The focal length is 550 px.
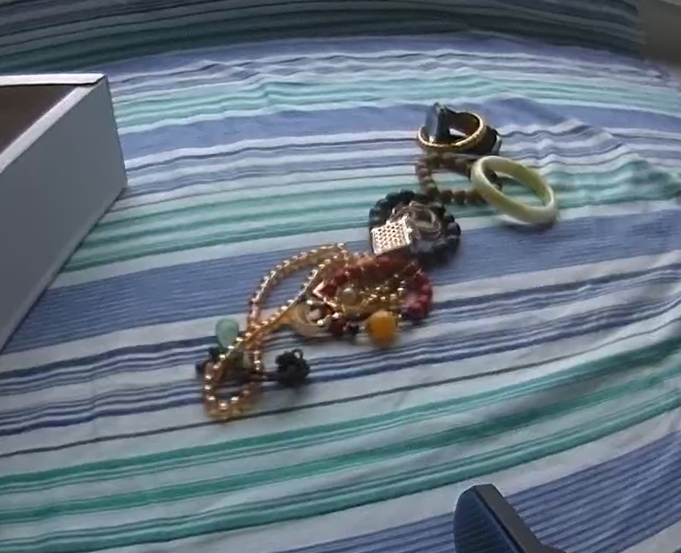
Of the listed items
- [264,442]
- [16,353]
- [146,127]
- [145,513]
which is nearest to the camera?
[145,513]

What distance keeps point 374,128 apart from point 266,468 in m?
0.353

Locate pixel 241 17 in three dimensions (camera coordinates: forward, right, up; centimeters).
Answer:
(65.6, -11.3, 34.0)

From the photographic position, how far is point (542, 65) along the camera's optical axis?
697 millimetres

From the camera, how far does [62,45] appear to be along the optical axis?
23.30 inches

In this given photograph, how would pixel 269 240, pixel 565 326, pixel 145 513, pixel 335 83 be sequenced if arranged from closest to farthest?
pixel 145 513 → pixel 565 326 → pixel 269 240 → pixel 335 83

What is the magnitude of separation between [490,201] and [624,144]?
237 millimetres

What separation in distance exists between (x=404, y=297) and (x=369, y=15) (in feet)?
1.685

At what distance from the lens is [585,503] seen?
0.258 metres

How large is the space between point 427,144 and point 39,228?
1.088ft

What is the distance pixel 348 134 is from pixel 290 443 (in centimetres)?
31.7

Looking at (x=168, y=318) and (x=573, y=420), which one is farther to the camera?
(x=168, y=318)

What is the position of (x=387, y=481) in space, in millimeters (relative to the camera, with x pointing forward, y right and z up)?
(260, 26, -100)

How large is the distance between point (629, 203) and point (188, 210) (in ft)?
1.300

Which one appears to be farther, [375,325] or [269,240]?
[269,240]

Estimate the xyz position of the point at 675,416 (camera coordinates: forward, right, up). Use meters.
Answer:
(0.303, 0.223, -0.081)

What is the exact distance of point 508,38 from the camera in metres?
0.755

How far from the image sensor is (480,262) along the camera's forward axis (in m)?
0.386

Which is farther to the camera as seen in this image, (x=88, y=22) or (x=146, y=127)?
(x=88, y=22)

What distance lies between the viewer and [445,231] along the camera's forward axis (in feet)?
1.307

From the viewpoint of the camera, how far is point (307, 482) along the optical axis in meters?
0.255

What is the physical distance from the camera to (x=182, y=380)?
0.292 metres

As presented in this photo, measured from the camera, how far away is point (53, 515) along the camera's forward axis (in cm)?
22.3
